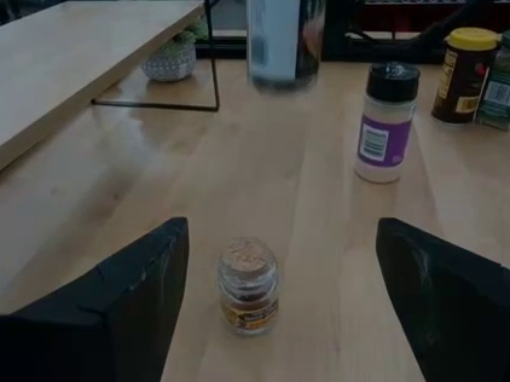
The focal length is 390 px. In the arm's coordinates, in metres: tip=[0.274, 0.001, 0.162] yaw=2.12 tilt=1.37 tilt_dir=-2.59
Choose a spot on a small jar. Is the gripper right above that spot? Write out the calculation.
Small jar: pixel (393, 79)
Where the gripper would land: below the image
Gap right in the image ≈ 0.111 m
Gap up in the image ≈ 0.239 m
Image right, in the arm's axes = (cos(yaw), sin(yaw)) = (cos(2.12), sin(2.12)) = (-0.522, 0.853)
Image up, in the arm's axes = (-sin(yaw), cos(yaw)) = (-0.853, -0.522)
Move = gap right × image right + gap up × image up = 0.111 × (-0.522, 0.853) + 0.239 × (-0.853, -0.522) = (-0.262, -0.030) m
Goal = tip + move = (0.274, 0.001) + (-0.262, -0.030) = (0.012, -0.029) m
Distance to move = √((-0.262)² + (-0.030)²) = 0.264 m
Lined up (within 0.02 m)? 0.264 ≥ 0.02, so no
